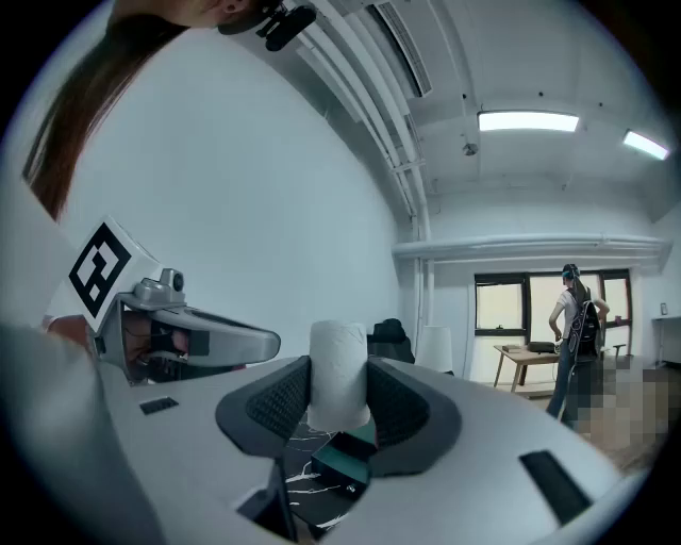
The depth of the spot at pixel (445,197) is 2361 millimetres.
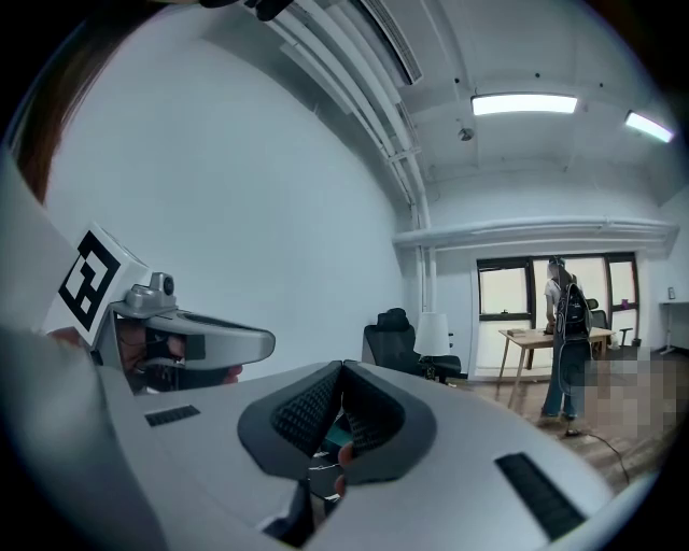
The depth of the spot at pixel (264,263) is 730 millimetres.
